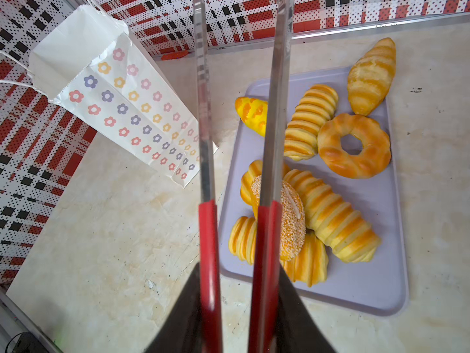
**I need the width of the croissant. Reply in plain English.**
From the image, the width of the croissant is estimated at 0.068 m.

**Depth-wise, which is further back, the croissant or the lilac tray? Reply in plain English.**
Looking at the croissant and the lilac tray, the one further back is the croissant.

**i need the depth for the sesame bun
Reply in plain English.**
The sesame bun sits 0.275 m from the camera.

**Checking: how far is the paper bag from my camera right now? Reply in plain English.**
From the lens, the paper bag is about 0.305 m away.

